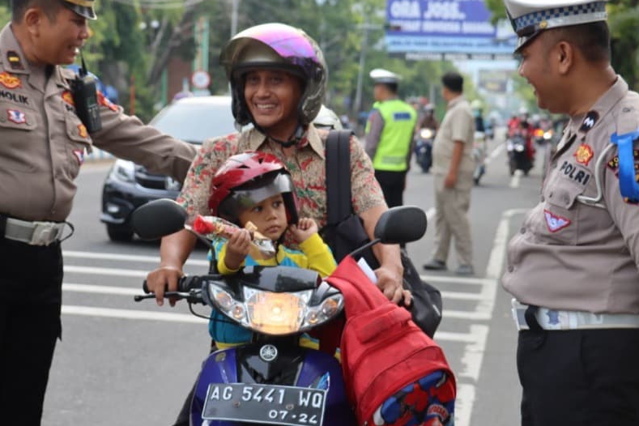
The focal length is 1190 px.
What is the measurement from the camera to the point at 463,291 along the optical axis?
1143 centimetres

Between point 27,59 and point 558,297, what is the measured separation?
2.02 m

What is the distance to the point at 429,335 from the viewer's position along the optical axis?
12.7 feet

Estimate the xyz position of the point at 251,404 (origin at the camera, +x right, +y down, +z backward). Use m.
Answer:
(-0.19, 0.53, -3.30)

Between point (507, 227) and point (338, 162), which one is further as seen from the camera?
point (507, 227)

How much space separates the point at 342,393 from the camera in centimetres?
343

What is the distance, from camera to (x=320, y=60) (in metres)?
4.00

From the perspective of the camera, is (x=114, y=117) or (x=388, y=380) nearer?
(x=388, y=380)

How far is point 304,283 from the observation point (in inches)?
137

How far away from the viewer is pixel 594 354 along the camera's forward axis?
329cm

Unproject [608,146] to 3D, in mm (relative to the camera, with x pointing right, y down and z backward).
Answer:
(784, -181, -3252)

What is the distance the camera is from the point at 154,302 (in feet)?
32.5

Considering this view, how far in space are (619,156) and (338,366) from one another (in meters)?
1.00

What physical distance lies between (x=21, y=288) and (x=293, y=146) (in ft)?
3.50

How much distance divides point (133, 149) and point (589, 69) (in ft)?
6.35

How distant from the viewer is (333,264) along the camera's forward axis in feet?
12.4

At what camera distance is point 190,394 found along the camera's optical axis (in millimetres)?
3716

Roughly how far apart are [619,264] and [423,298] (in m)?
0.82

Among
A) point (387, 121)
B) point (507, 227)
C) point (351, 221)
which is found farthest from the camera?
point (507, 227)

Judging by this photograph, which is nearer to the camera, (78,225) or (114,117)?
(114,117)

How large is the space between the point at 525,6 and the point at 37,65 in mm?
1761

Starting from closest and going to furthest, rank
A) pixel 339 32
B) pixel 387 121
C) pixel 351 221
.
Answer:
pixel 351 221, pixel 387 121, pixel 339 32

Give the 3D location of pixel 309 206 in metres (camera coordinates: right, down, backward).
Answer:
(-0.03, -0.02, -4.04)
